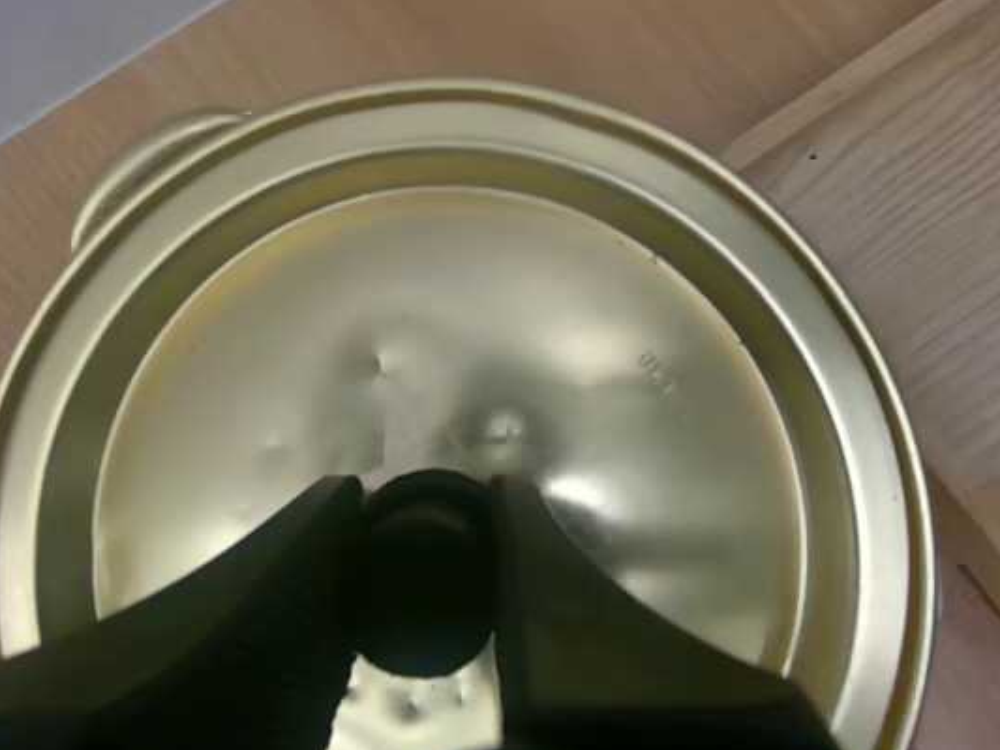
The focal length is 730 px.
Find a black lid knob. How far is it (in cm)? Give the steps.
Pixel: (426, 563)
Opposite edges: (415, 473), (415, 677)
Size in the image = 677 - 473 = 204 px
True size ≈ 3.0 cm
Depth = focal length * true size / size in the image = 730 * 3.0 / 204 = 10.7 cm
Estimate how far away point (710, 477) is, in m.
0.138
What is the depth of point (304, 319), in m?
0.143
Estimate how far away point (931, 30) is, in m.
0.208
